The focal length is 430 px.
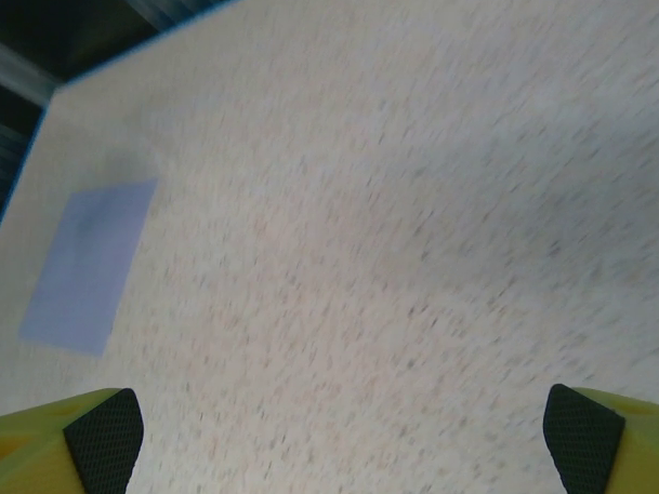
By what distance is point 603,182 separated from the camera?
22.6 cm

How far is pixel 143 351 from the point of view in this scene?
384mm

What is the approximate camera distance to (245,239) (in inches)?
14.27

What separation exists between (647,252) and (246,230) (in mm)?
280

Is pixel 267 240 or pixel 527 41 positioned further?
pixel 267 240

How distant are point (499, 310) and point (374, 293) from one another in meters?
0.08

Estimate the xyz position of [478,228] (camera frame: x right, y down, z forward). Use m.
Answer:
(0.090, -0.011, 0.255)

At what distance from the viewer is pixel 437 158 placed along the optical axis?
0.944ft

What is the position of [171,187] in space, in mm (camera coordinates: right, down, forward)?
(-167, -63, 452)

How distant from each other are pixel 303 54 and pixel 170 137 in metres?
0.19

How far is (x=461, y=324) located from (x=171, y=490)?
24.7 cm

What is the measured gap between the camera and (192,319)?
0.36 metres

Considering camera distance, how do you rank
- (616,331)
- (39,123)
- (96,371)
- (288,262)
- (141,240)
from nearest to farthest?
(616,331), (288,262), (96,371), (141,240), (39,123)

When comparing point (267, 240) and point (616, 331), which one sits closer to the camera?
point (616, 331)

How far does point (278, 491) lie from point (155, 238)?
27.7 cm

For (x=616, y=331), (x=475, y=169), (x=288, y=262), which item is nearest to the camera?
(x=616, y=331)

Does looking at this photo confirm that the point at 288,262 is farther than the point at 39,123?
No

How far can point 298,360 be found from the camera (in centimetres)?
29.2

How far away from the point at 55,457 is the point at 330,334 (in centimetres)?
22.4

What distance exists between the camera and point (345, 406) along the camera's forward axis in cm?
26.2

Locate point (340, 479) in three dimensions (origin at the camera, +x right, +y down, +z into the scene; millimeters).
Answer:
(6, 138, 247)

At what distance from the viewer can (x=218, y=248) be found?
37.7 cm

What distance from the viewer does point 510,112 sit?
0.27m
